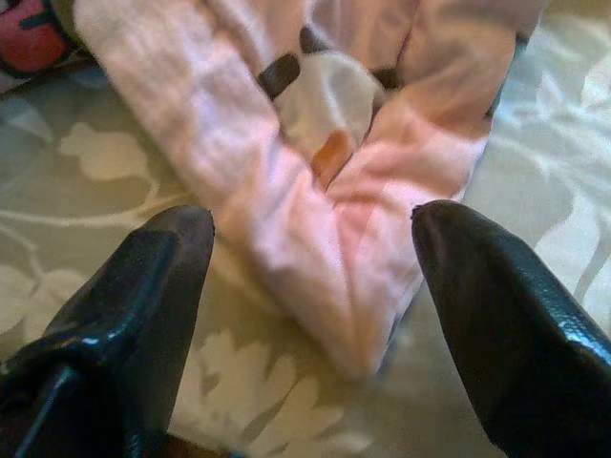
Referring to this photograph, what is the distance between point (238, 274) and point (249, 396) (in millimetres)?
45

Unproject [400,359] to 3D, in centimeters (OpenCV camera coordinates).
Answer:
(3.3, 4.5, 12.7)

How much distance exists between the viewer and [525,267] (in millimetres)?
64

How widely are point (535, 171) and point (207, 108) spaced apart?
0.432 ft

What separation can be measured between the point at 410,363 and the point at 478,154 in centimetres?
8.4

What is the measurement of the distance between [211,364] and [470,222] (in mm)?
106

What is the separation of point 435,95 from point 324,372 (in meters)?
0.113

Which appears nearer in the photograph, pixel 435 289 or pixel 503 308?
pixel 503 308

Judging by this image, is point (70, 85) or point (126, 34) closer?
point (126, 34)

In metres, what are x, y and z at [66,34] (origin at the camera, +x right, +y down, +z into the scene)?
(-0.099, -0.079, 0.161)

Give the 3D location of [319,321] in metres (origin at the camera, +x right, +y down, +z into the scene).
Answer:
(0.005, 0.031, 0.123)

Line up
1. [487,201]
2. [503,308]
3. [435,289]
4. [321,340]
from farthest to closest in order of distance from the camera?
[487,201] > [321,340] > [435,289] > [503,308]

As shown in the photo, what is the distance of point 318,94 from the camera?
145mm

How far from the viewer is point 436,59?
0.148 meters

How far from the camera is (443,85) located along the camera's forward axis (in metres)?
0.148

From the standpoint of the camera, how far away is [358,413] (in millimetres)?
131

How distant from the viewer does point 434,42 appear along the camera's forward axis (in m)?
0.147

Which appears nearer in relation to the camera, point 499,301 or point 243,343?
point 499,301

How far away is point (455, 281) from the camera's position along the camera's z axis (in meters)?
0.081

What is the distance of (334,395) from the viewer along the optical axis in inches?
5.24

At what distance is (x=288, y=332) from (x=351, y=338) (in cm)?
2.7

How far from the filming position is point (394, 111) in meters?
0.149

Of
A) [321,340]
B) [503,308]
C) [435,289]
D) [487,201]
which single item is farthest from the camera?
[487,201]
